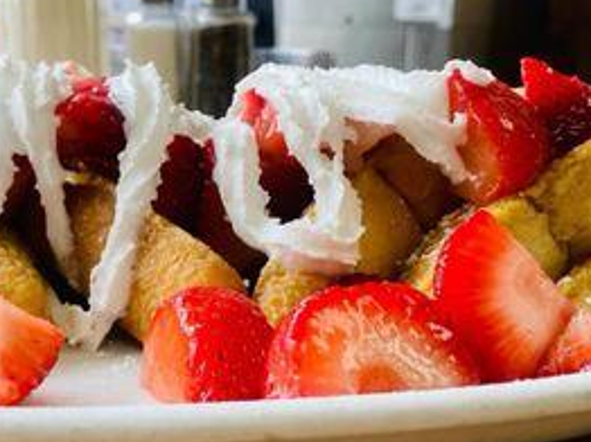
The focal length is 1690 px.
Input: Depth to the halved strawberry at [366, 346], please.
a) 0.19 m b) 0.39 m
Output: b)
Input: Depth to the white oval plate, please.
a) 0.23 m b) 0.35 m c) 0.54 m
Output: b)
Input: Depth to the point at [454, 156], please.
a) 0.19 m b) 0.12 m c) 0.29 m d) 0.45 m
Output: d)
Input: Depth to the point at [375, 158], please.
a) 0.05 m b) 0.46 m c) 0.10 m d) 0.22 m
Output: b)
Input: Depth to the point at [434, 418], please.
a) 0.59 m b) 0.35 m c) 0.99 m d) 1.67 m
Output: b)
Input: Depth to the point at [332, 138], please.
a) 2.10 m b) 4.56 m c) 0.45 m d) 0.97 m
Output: c)
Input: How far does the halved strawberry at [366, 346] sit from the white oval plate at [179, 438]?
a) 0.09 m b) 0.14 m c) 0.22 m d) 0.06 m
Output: d)
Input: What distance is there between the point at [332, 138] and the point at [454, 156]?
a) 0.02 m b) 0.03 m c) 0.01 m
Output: b)
